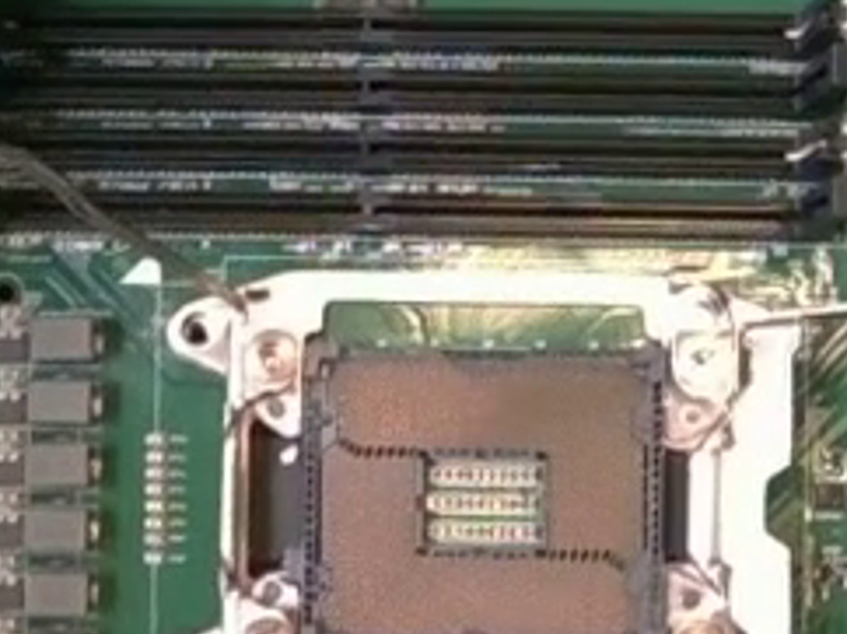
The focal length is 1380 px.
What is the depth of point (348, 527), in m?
0.23
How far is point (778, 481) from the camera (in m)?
0.22
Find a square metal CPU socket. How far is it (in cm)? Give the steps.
Position in the image: (481, 485)
Opposite edges: (307, 500), (664, 506)
Apparent size = √((664 − 307)² + (506 − 500)²) = 357 px
Real size ≈ 5.9 cm
Depth = focal length × real size ÷ apparent size = 1380 × 5.9 ÷ 357 = 22.8 cm
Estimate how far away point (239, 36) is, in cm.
22.7
